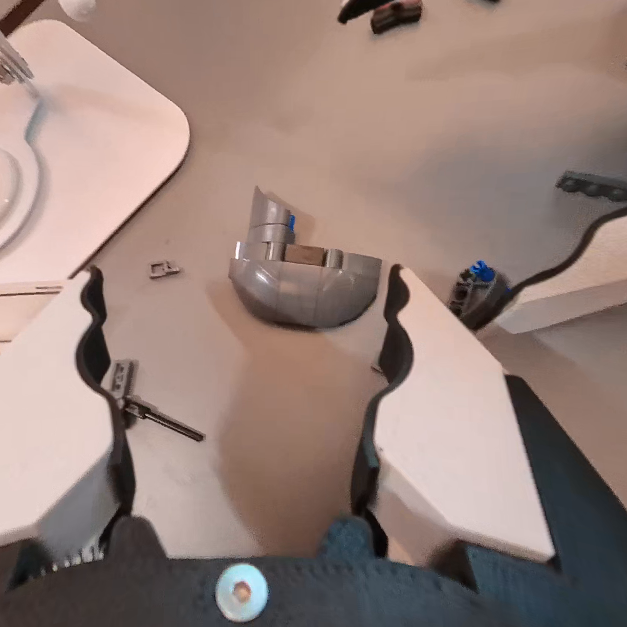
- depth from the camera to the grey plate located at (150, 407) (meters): 0.177
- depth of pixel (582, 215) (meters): 0.188
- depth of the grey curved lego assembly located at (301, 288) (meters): 0.172
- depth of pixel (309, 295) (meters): 0.172
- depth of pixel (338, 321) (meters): 0.176
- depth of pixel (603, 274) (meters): 0.118
